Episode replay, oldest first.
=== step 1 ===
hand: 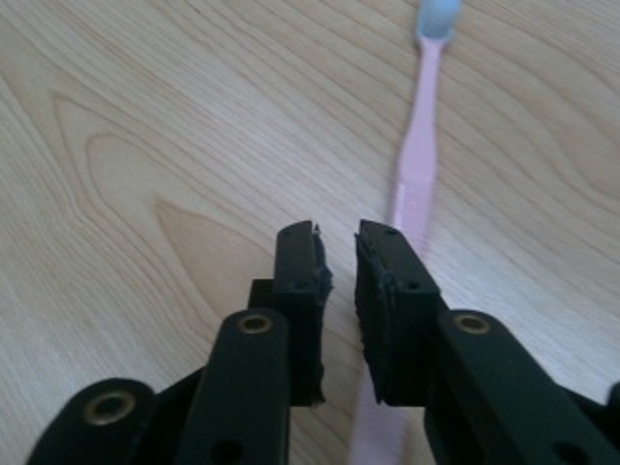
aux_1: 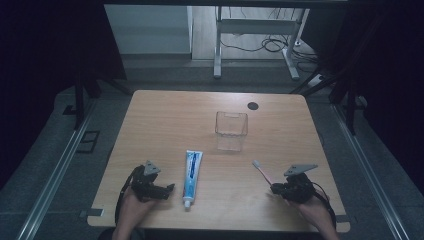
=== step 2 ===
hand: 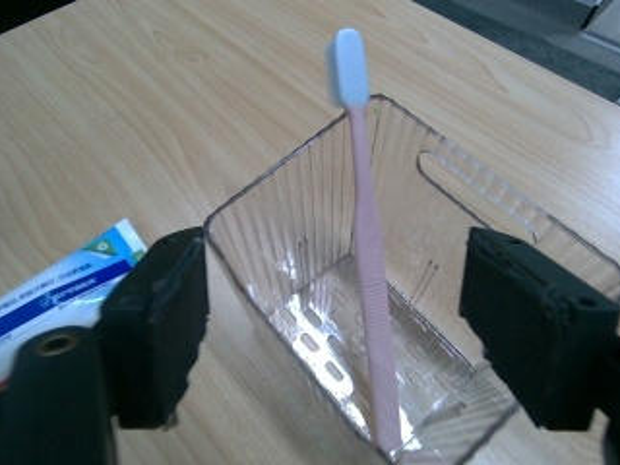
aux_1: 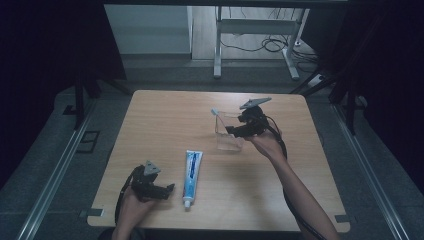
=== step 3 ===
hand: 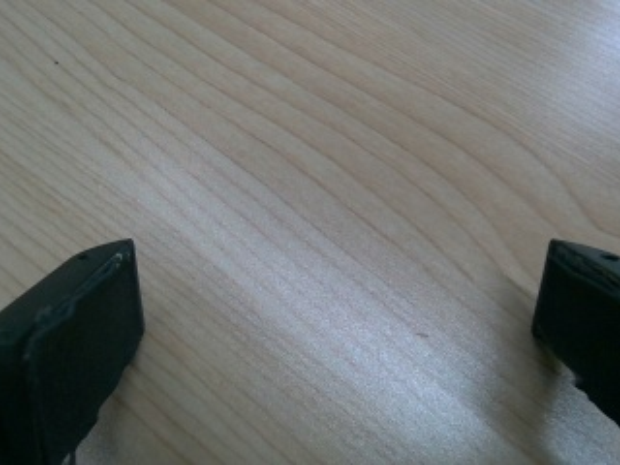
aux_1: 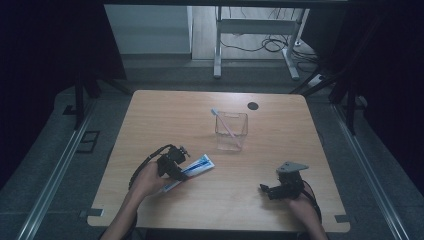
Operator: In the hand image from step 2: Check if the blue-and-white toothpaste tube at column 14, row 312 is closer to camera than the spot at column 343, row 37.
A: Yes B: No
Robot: B
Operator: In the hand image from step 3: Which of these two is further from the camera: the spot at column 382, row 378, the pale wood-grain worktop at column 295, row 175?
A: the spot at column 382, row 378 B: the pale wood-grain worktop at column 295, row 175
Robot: B
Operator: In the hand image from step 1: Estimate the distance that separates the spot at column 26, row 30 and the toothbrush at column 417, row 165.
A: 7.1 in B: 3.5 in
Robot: A
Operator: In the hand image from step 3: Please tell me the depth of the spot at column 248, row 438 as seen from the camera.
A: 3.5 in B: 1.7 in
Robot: A
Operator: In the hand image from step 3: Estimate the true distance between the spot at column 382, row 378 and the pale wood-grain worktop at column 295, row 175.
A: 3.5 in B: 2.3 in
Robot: B
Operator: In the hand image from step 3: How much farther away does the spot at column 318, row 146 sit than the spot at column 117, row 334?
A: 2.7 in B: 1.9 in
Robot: B
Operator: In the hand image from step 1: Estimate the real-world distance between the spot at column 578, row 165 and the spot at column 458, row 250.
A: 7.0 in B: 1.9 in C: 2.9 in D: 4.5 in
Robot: B
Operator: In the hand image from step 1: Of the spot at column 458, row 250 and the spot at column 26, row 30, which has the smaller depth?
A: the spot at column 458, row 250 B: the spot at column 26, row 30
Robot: A
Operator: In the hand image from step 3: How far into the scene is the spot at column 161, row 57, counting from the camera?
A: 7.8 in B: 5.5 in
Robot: B
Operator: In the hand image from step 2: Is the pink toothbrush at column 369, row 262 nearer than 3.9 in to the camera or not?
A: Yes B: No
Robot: B
